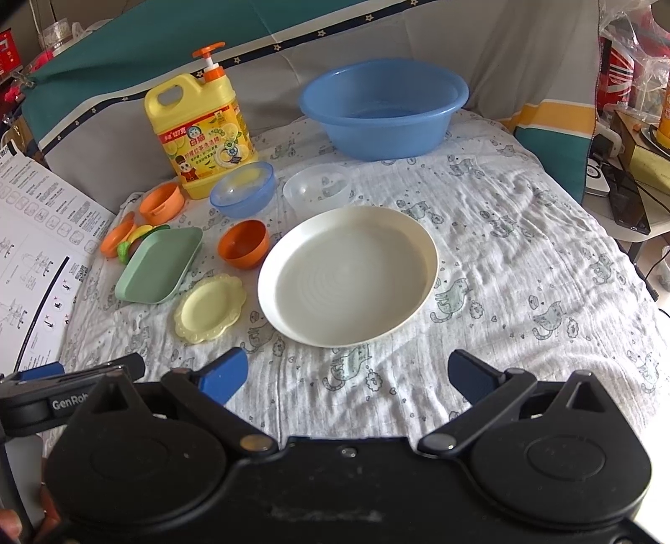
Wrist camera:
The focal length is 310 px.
Q: Hey, which is nearer the camera, the big blue basin or the large white round plate?
A: In this photo, of the big blue basin and the large white round plate, the one closer to the camera is the large white round plate.
Q: Give your best guess for how wide the large white round plate is. Report lengths in cm.
A: The width across the large white round plate works out to 19.0 cm.
